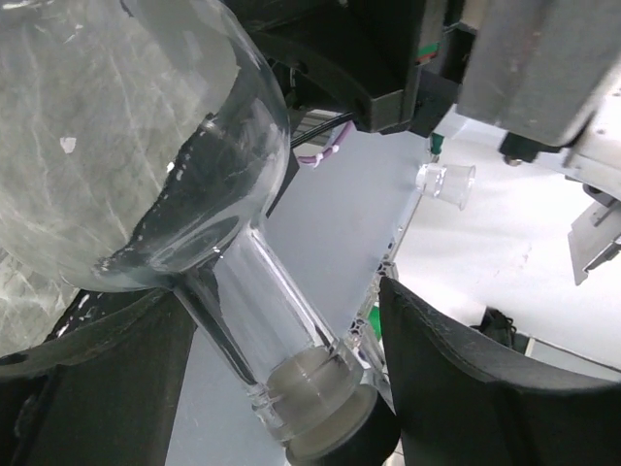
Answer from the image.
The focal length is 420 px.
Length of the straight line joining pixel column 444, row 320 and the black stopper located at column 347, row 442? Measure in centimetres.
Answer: Roughly 3.8 centimeters
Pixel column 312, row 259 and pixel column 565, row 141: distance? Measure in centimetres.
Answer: Roughly 44.9 centimeters
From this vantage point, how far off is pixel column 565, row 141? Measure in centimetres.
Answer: Roughly 8.2 centimeters
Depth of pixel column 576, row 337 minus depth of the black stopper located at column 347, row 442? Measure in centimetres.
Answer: Roughly 182.2 centimeters
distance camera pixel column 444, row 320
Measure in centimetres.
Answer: Roughly 10.0 centimeters
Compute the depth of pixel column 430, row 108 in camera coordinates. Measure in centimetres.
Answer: Roughly 29.6 centimeters
